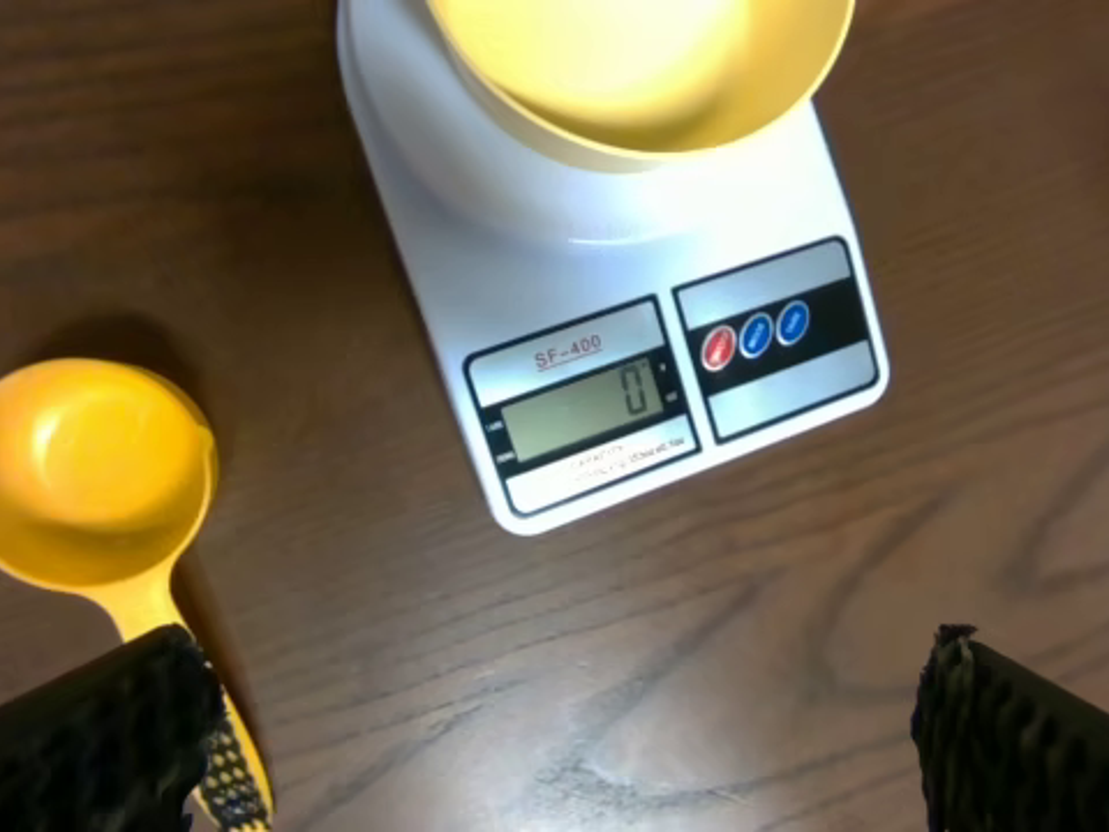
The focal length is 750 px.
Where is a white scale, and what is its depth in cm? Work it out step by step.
Pixel: (592, 276)
Opposite edges: (410, 277), (822, 134)
Apparent size = sqrt((822 - 410)^2 + (277 - 134)^2) = 436 px
Physical size ≈ 15.1 cm
Distance = focal length * physical size / apparent size = 750 * 15.1 / 436 = 26.0 cm
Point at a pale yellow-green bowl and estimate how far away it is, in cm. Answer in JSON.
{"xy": [636, 68], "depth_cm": 23.1}
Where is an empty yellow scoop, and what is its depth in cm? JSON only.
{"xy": [79, 470], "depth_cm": 22.5}
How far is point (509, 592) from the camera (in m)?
0.257
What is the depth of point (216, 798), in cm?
22.7
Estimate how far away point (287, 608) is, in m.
0.243
